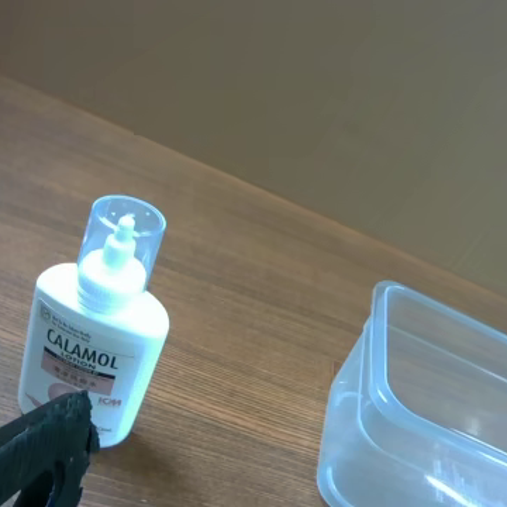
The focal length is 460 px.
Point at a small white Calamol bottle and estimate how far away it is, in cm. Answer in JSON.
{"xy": [99, 323], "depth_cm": 19.4}
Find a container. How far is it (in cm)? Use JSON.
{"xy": [441, 382], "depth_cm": 36.6}
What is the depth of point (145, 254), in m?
0.197
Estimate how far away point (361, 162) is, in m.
0.592
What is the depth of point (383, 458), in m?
0.240
